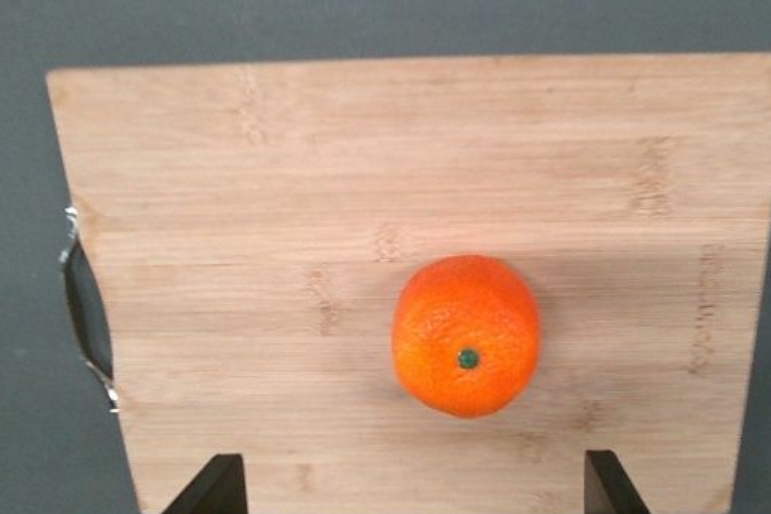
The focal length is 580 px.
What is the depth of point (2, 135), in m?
0.28
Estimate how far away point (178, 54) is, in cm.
26.5
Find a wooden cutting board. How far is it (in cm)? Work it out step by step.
Pixel: (261, 204)
Edge pixels: (102, 292), (761, 282)
Apparent span = √((761 − 102)² + (292 − 282)²) = 659 px
Physical span ≈ 32.3 cm
Distance = focal length × physical span / apparent span = 580 × 32.3 / 659 = 28.4 cm
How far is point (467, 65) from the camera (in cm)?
25.4
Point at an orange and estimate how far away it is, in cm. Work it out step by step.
Pixel: (467, 315)
Edge pixels: (466, 255), (466, 417)
Apparent span = 417 − 255 = 162 px
Physical span ≈ 6.9 cm
Distance = focal length × physical span / apparent span = 580 × 6.9 / 162 = 24.7 cm
